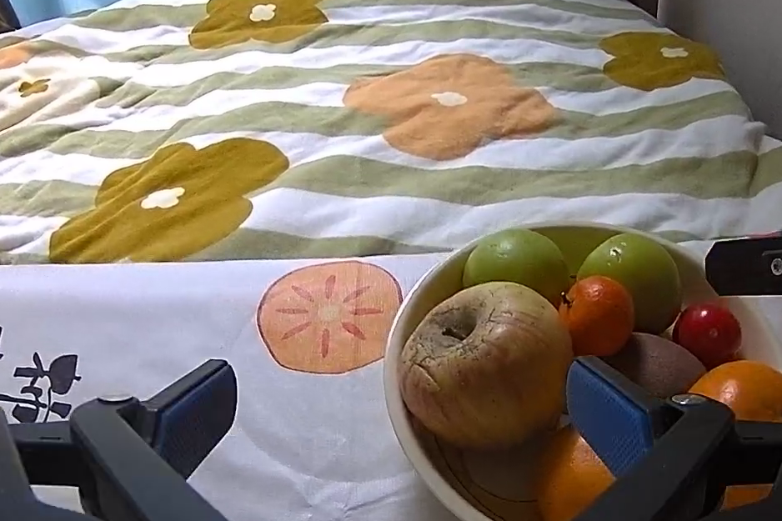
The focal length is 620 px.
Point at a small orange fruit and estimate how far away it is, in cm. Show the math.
Position in the image: (594, 309)
Opposite edges: (584, 278), (614, 353)
Apparent size = √((614 - 584)² + (353 - 278)²) = 81 px
Physical size ≈ 3.6 cm
Depth = focal length × physical size / apparent size = 620 × 3.6 / 81 = 27.6 cm
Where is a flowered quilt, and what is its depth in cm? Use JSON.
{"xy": [428, 113], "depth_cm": 84.1}
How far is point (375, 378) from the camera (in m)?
0.31
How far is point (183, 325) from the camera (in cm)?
33.3
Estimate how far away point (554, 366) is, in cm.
23.5
